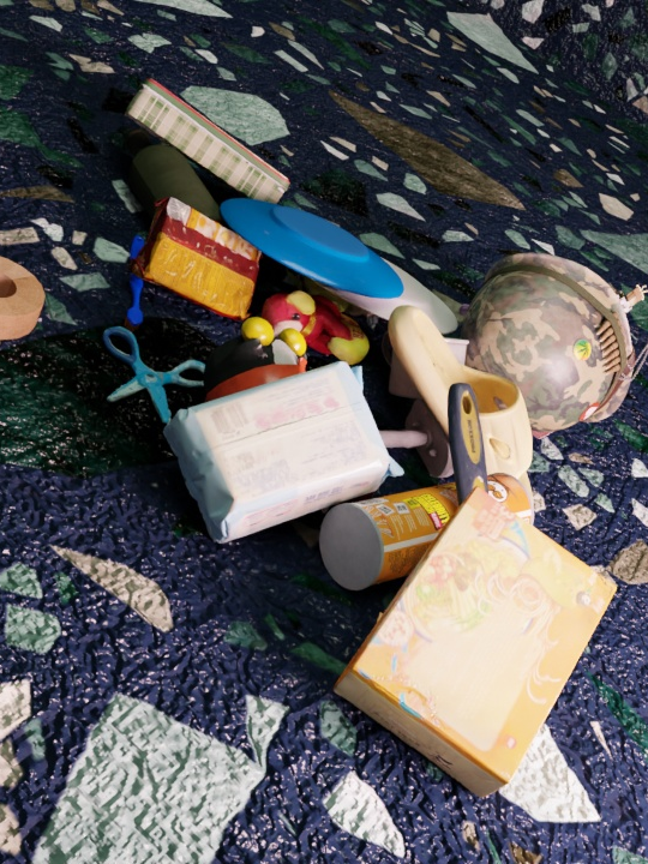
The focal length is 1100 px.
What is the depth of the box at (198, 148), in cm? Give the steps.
Opposite edges: (135, 94), (282, 195)
Actual size ≈ 21.5 cm
Size in the image = √((282 - 135)² + (195 - 94)²) = 178 px
Distance = focal length × actual size / size in the image = 1100 × 21.5 / 178 = 132.9 cm
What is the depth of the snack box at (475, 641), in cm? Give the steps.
Opposite edges: (557, 543), (412, 747)
Actual size ≈ 20.0 cm
Size in the image = √((557 - 412)² + (747 - 543)²) = 250 px
Distance = focal length × actual size / size in the image = 1100 × 20.0 / 250 = 88.0 cm
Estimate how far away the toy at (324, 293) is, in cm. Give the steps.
Opposite edges: (287, 272), (367, 315)
Actual size ≈ 10.8 cm
Size in the image = √((367 - 287)² + (315 - 272)²) = 91 px
Distance = focal length × actual size / size in the image = 1100 × 10.8 / 91 = 130.5 cm
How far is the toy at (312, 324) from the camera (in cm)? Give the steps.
Opposite edges: (263, 304), (369, 345)
Actual size ≈ 12.5 cm
Size in the image = √((369 - 263)² + (345 - 304)²) = 114 px
Distance = focal length × actual size / size in the image = 1100 × 12.5 / 114 = 120.6 cm
